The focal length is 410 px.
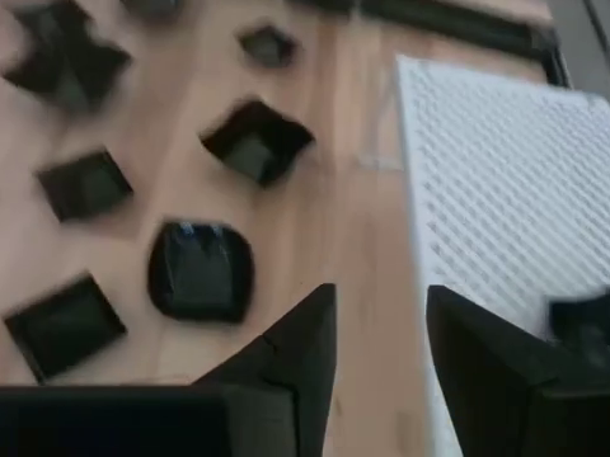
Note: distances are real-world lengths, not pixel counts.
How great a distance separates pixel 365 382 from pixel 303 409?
30.5 centimetres

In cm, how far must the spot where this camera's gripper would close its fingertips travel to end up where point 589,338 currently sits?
18.5

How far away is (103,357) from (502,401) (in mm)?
328

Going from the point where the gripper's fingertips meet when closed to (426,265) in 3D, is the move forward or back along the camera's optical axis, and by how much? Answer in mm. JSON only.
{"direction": "forward", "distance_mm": 145}

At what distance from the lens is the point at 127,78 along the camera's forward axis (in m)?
0.462

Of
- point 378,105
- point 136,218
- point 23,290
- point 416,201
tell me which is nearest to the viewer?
point 416,201

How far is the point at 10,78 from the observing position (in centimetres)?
39.7

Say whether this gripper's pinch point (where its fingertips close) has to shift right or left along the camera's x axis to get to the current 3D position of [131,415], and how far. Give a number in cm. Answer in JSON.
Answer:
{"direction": "left", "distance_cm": 3.6}

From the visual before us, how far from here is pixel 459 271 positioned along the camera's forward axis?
10.04 inches

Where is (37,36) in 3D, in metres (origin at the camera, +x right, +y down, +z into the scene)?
(-0.259, -0.188, 0.428)

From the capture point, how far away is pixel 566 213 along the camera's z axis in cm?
29.5

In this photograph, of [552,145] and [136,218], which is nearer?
[552,145]

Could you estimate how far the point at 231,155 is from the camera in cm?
41.3

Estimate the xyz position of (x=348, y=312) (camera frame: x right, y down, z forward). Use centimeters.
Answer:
(4.1, 7.7, 37.5)

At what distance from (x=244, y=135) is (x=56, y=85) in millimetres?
184

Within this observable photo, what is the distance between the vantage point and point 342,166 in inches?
17.89

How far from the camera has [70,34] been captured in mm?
438

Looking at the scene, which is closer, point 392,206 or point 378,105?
point 392,206

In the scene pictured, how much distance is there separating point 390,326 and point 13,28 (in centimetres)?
50.0

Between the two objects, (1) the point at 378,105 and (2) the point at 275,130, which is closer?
(2) the point at 275,130

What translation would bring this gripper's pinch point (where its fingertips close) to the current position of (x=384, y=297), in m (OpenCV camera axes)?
(0.055, 0.046, 0.280)

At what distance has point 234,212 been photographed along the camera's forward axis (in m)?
0.405

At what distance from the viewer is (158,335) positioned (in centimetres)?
34.0

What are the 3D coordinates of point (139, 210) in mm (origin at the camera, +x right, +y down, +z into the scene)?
(-149, -17, 390)

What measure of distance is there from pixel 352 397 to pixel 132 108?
0.356 m

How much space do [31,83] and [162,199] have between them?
0.161 meters

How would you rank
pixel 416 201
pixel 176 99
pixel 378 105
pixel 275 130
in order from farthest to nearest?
pixel 378 105, pixel 176 99, pixel 275 130, pixel 416 201
